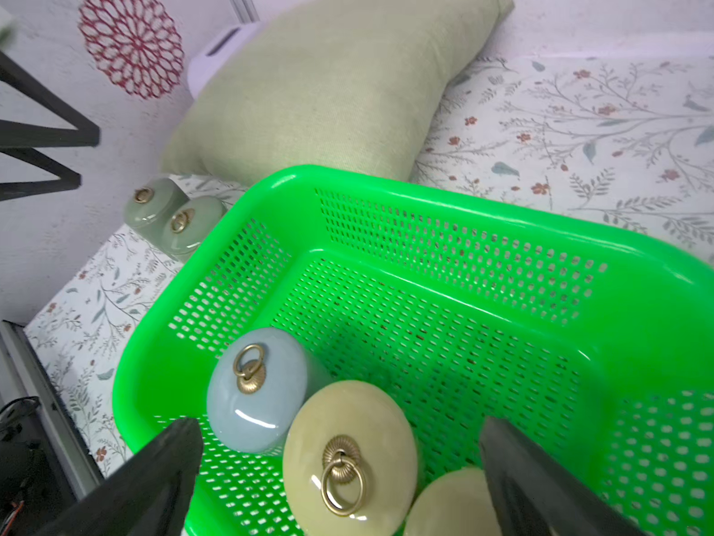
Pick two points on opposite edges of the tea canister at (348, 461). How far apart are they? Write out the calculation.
Actual size: about 7.9 cm
Edges: (283, 461), (418, 461)
Size in the image = 418 - 283 = 135 px
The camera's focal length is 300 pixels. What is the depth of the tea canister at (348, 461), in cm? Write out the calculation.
Distance = focal length * actual size / size in the image = 300 * 7.9 / 135 = 17.6 cm
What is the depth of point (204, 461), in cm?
21.5
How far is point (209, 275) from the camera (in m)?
0.301
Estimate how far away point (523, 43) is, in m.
0.468
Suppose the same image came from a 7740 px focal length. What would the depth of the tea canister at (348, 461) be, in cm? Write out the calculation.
Distance = focal length * actual size / size in the image = 7740 * 7.9 / 135 = 452.9 cm
